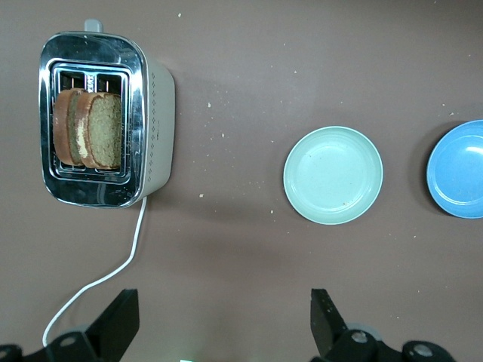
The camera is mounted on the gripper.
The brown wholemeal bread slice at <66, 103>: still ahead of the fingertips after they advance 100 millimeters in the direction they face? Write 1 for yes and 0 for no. 1
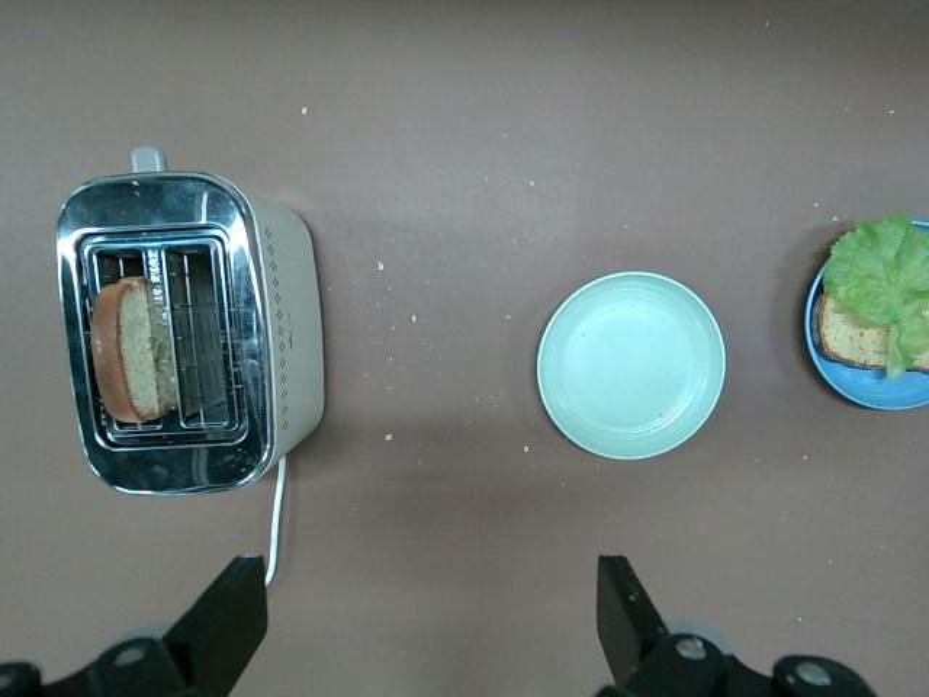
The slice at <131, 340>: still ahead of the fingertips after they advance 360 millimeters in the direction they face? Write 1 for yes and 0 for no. 0
